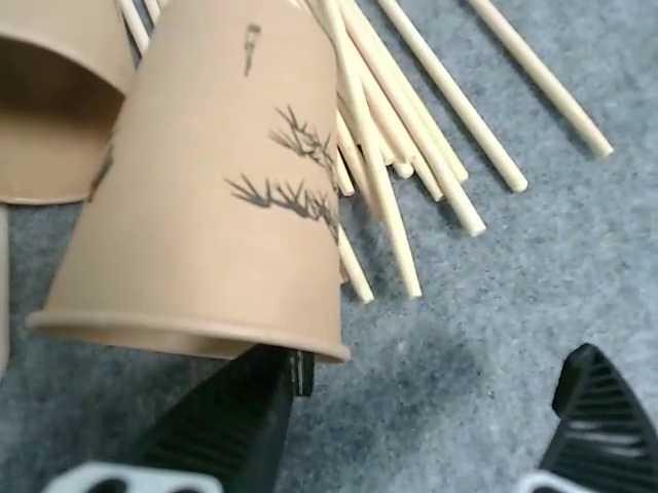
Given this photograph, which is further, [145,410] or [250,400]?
[145,410]

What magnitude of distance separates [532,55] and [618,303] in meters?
0.09

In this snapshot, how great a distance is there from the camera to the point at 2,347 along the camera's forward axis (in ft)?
0.50

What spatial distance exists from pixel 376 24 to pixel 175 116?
117mm

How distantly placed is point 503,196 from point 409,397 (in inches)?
2.93

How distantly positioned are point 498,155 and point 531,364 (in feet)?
0.23

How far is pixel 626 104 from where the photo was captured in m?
0.17

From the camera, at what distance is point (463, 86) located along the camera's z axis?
0.567 feet

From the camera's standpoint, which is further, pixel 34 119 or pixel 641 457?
pixel 34 119

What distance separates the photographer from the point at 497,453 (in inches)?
5.33

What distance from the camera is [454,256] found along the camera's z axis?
0.15 m

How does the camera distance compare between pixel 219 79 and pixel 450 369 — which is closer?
pixel 219 79

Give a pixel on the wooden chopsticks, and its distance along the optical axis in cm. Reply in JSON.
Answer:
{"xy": [411, 133], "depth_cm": 16.0}

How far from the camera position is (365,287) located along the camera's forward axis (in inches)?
5.67

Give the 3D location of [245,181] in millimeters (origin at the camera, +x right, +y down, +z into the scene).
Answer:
(-19, -13, 93)

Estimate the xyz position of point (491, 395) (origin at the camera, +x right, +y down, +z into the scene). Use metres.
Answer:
(0.045, 0.045, 0.140)

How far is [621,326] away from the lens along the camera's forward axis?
144 millimetres

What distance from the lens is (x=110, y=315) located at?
0.08m
